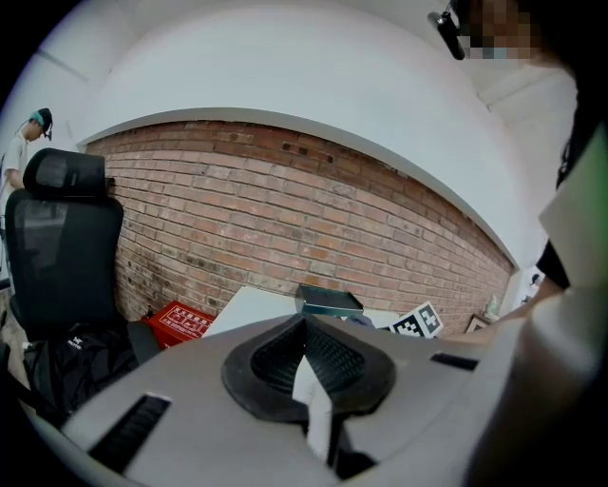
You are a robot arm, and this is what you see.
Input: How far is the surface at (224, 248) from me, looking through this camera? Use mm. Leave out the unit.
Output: 575
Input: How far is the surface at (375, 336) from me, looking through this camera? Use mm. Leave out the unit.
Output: 70
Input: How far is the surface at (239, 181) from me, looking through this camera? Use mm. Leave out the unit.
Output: 547
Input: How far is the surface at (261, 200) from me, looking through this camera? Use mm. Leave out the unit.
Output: 563
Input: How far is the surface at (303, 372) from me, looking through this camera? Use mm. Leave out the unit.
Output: 276
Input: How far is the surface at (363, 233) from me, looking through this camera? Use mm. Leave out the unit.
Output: 607
